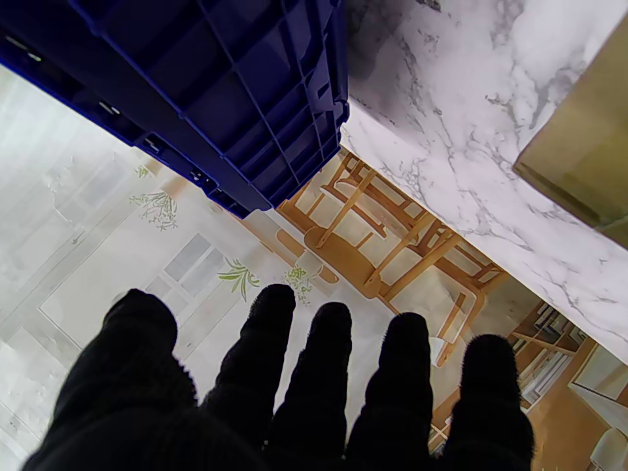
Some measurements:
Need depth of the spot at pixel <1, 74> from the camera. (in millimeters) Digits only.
609
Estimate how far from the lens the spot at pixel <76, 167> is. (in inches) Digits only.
26
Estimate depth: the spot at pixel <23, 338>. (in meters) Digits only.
0.61
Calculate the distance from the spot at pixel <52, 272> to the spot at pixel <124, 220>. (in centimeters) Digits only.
16
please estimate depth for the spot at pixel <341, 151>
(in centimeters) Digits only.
68
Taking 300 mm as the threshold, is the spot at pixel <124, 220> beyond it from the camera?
Yes.
